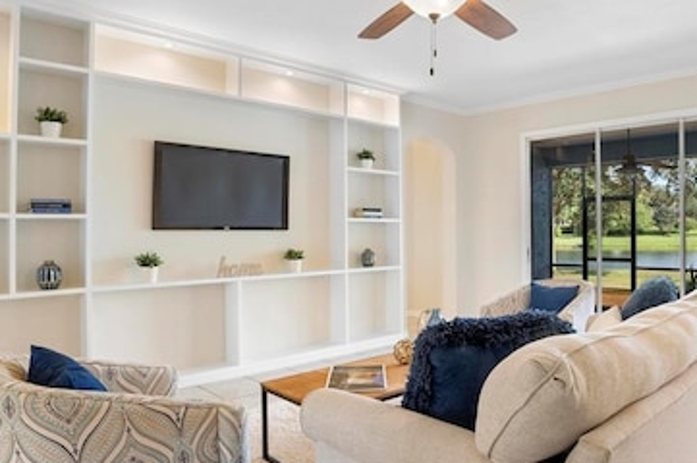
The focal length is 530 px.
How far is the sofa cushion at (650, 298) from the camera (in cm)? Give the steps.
Edge pixels: (620, 307), (677, 285)
Real size ≈ 36.0 cm
Size in pixels = √((677 − 620)² + (307 − 285)²) = 61 px
Distance = focal length × real size / size in pixels = 530 × 36.0 / 61 = 312.8 cm
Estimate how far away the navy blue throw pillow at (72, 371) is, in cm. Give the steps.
Edge pixels: (27, 367), (106, 387)
Real size ≈ 27.9 cm
Size in pixels = √((106 − 27)² + (387 − 367)²) = 81 px
Distance = focal length × real size / size in pixels = 530 × 27.9 / 81 = 182.6 cm
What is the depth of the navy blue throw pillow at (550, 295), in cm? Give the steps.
Edge pixels: (529, 291), (578, 294)
Real size ≈ 37.4 cm
Size in pixels = √((578 − 529)² + (294 − 291)²) = 49 px
Distance = focal length × real size / size in pixels = 530 × 37.4 / 49 = 404.5 cm
